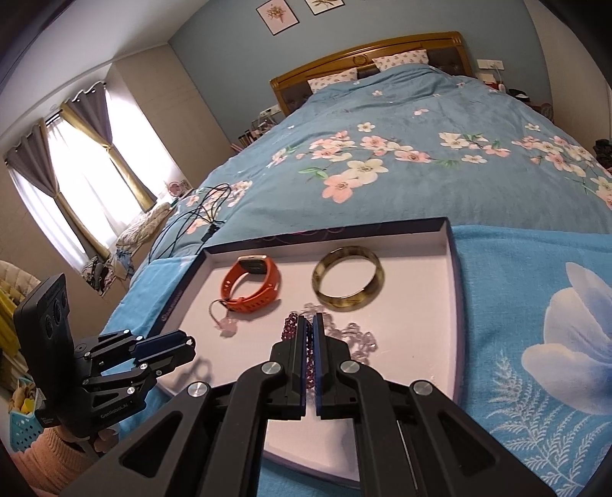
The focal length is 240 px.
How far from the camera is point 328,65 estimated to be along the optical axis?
1466 millimetres

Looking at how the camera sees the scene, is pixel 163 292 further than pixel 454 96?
No

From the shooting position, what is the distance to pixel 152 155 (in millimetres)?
1950

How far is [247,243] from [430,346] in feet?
0.713

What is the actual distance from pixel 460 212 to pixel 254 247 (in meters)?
0.289

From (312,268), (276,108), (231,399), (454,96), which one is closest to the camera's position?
(231,399)

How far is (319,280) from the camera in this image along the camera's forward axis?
0.212 m

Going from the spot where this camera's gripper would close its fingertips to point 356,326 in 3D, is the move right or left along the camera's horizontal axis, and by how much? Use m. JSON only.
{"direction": "right", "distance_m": 0.036}

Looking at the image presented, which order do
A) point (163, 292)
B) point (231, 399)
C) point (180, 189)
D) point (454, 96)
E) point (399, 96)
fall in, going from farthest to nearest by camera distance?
point (180, 189), point (399, 96), point (454, 96), point (163, 292), point (231, 399)

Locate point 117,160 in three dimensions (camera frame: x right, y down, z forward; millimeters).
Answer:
(-1966, -1078, 1658)

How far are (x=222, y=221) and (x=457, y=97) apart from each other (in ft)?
3.834

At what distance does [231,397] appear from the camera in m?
0.063

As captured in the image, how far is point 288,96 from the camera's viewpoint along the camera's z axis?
1814mm

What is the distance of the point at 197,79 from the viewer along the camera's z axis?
6.283 ft

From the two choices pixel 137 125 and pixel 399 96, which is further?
pixel 137 125

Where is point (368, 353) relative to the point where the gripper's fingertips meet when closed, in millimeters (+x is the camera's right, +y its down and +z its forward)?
(41, 24, 21)

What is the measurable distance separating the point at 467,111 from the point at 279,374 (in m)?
1.016

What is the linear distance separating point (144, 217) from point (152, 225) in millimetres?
214

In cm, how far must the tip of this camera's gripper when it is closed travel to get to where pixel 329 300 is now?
5.9

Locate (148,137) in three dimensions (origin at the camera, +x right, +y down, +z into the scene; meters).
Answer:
(-1.661, -1.341, 1.778)

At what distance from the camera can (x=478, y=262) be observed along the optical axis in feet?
0.490

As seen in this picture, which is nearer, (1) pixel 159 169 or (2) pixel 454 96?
(2) pixel 454 96

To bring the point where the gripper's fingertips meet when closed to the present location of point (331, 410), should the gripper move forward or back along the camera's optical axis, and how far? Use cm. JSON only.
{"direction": "back", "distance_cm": 6.3}

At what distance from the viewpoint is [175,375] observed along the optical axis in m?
0.204

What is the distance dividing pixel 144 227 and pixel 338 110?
190.9 cm

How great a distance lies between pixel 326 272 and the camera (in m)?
0.218

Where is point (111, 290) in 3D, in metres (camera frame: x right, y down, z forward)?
(-1.676, 0.223, 1.486)
